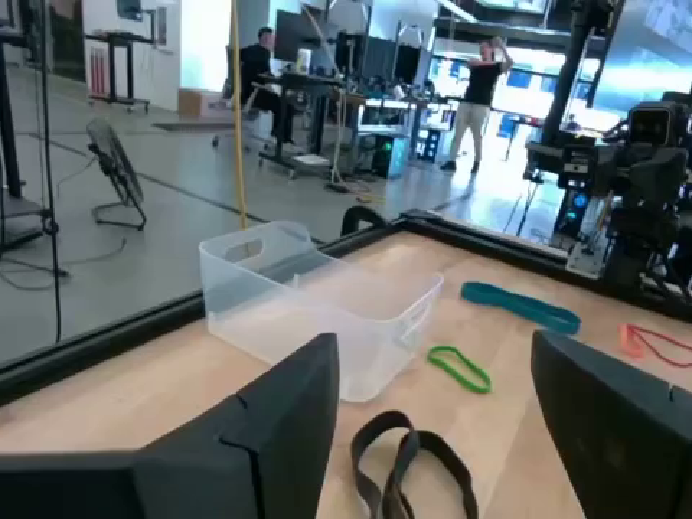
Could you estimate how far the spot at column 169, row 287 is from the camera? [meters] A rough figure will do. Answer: 2.25 m
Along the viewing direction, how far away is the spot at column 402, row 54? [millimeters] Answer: 4339 mm
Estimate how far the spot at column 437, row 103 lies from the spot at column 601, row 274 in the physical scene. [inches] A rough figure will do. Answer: 160 in
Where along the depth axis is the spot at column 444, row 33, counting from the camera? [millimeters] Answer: 4427 mm
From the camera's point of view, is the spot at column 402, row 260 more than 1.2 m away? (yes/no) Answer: no
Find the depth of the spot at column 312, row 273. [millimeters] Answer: 543 mm
